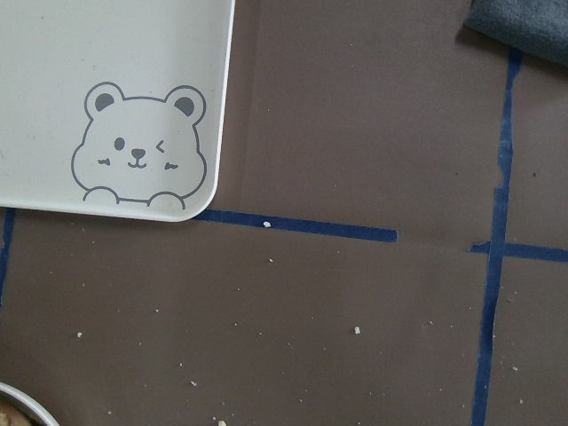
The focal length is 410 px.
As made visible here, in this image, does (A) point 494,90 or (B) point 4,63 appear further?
(B) point 4,63

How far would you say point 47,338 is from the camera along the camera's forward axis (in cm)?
33.9

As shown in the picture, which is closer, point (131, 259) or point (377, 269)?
point (377, 269)

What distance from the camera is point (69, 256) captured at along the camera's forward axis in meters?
0.34

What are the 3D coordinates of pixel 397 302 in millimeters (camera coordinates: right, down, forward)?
(85, 68, 310)

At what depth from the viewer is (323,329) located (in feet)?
1.03

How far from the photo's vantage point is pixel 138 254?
335 millimetres

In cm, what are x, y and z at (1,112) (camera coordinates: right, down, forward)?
(-24.5, -8.6, 35.3)

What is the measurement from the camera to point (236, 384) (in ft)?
1.05

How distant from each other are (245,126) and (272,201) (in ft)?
0.21

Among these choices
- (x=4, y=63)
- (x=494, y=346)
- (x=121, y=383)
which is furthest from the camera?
(x=4, y=63)

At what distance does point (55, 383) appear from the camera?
1.101 feet

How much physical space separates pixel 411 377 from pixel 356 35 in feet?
0.88

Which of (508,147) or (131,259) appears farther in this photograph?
(131,259)

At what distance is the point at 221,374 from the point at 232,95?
22.3cm

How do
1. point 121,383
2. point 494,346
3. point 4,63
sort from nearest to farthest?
1. point 494,346
2. point 121,383
3. point 4,63

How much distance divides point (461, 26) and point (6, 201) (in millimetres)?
396

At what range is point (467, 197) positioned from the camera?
308mm

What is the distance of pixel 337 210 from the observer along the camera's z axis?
31.9 cm

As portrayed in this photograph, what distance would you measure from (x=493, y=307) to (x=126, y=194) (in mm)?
298

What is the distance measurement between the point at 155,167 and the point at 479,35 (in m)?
0.27

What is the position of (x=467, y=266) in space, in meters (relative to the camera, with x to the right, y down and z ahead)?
(0.135, 0.041, 0.305)

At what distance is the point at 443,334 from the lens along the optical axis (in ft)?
1.00
